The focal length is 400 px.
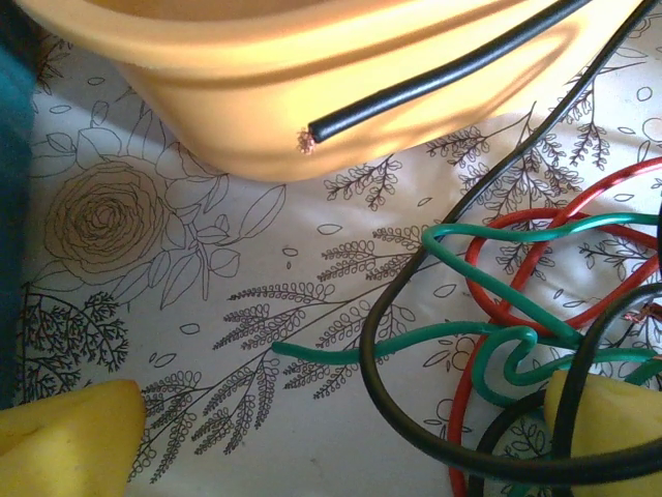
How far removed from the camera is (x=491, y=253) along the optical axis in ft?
0.37

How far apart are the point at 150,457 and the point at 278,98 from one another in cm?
9.1

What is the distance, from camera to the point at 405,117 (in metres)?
0.10

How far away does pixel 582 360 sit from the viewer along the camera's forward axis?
0.07 meters

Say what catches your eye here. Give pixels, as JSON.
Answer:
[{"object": "black cable", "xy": [414, 91]}, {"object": "green cable", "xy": [321, 354]}]

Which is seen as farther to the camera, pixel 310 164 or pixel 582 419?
pixel 310 164

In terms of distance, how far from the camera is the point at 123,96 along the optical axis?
139mm

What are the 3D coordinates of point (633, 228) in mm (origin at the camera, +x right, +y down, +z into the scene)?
(85, -6, 113)

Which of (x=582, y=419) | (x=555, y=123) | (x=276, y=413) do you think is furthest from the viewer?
(x=555, y=123)

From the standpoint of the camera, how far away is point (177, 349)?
108 mm

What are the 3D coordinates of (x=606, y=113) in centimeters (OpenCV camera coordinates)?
(8.7, -4.3, 12.7)

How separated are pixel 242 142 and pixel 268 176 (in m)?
0.02

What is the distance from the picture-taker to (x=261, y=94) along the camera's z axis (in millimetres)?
75

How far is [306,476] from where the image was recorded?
9.6 centimetres

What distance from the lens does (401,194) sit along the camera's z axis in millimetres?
121

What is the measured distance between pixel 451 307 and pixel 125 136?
0.12 m

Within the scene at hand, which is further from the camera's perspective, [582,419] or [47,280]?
[47,280]

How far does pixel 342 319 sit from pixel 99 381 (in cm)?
6.7
